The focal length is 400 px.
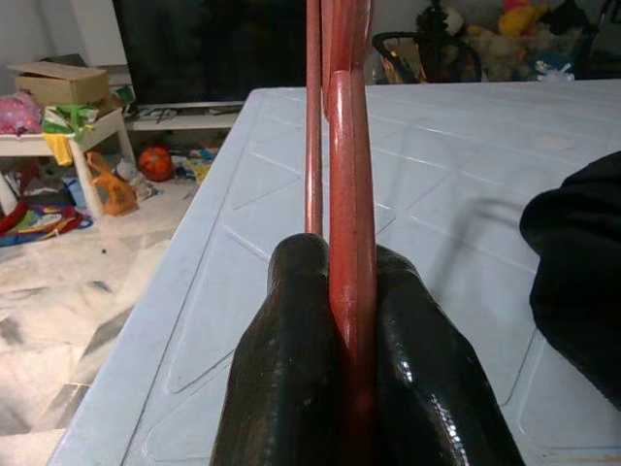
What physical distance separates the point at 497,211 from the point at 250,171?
0.735ft

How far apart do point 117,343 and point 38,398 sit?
1.150 meters

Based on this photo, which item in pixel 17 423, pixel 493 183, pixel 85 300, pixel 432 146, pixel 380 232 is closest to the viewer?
pixel 380 232

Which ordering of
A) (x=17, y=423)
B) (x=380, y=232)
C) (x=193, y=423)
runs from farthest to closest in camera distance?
1. (x=17, y=423)
2. (x=380, y=232)
3. (x=193, y=423)

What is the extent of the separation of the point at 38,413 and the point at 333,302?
1271mm

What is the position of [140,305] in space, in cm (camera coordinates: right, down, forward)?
(-9.3, 4.0, 21.2)

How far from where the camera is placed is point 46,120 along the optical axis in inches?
65.51

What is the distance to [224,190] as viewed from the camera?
0.347 m

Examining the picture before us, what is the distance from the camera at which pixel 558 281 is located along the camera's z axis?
206 mm

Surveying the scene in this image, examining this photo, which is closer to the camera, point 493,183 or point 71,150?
point 493,183

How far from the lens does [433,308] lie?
6.5cm

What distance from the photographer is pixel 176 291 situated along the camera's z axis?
0.222 meters

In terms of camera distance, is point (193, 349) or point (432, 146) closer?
point (193, 349)

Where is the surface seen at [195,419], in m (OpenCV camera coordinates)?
(-0.046, 0.073, 0.152)

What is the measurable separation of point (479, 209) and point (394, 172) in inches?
3.80

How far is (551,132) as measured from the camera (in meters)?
0.502

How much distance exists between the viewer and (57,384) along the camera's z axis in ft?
3.579

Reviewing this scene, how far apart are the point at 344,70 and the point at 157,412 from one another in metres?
0.144

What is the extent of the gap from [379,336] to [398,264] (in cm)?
1.6

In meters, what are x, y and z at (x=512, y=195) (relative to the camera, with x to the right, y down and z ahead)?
(0.167, -0.029, 0.336)

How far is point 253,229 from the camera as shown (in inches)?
11.21

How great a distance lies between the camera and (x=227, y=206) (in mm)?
320
